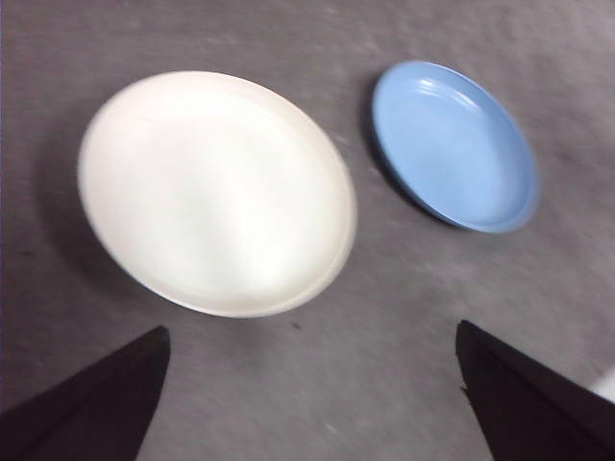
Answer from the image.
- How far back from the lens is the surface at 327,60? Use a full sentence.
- The z-distance from the camera to the surface at 327,60 is 46.3 cm.
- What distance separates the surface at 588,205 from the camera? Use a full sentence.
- The camera is separated from the surface at 588,205 by 54.9 cm.
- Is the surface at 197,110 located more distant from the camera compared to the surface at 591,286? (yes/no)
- No.
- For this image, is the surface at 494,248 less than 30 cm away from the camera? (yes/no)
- No.
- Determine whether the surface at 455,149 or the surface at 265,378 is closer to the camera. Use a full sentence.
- Checking the surface at 455,149 against the surface at 265,378, the one with less depth is the surface at 265,378.
